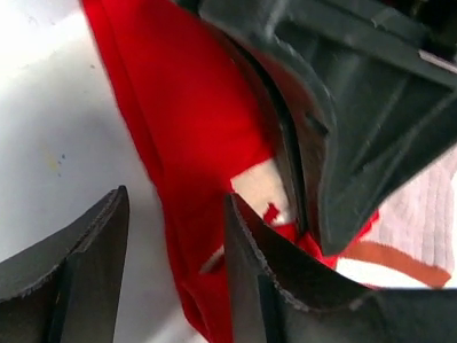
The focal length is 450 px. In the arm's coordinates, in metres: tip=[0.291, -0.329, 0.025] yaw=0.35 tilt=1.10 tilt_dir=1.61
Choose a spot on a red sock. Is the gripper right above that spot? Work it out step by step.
Red sock: pixel (187, 104)
Where the gripper would land: (163, 200)
Gap right in the picture ≈ 0.006 m
Gap up in the picture ≈ 0.034 m
Picture right, in the arm's axes = (cos(yaw), sin(yaw)) = (cos(0.35), sin(0.35)) = (0.939, 0.343)
Picture up, in the arm's axes = (-sin(yaw), cos(yaw)) = (-0.343, 0.939)
Move = gap right · picture right + gap up · picture up = 0.006 · (0.939, 0.343) + 0.034 · (-0.343, 0.939) = (-0.006, 0.034) m
Goal = tip + move = (0.291, -0.329) + (-0.006, 0.034) = (0.285, -0.295) m
Length of the move = √((-0.006)² + 0.034²) = 0.035 m
Lined up (within 0.02 m)? 0.035 ≥ 0.02, so no
